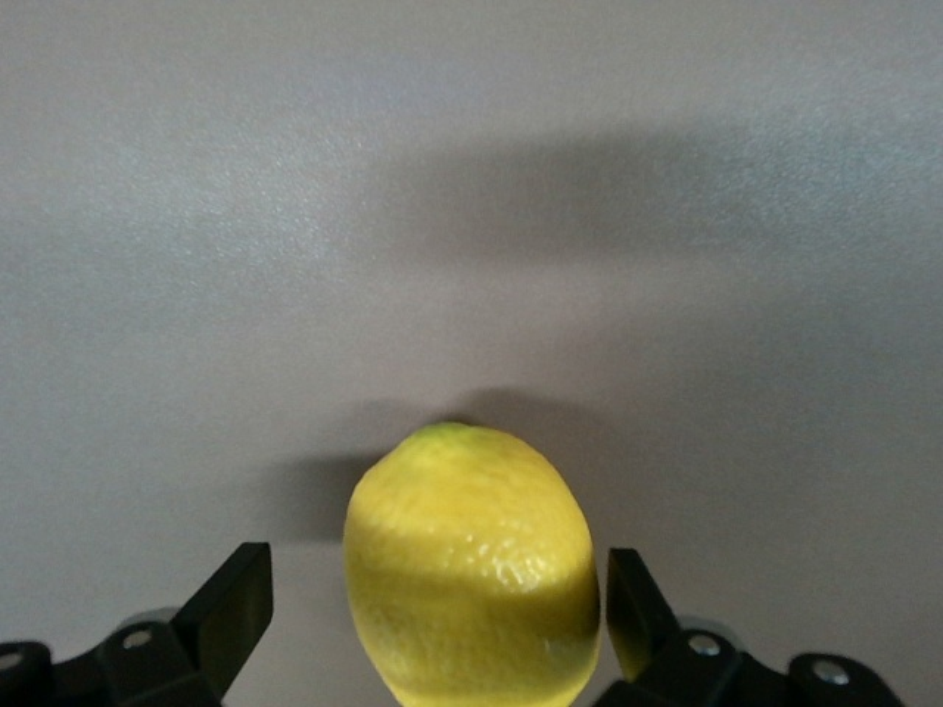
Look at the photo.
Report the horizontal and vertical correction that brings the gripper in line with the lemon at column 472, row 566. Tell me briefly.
About 1 centimetre right and 2 centimetres up.
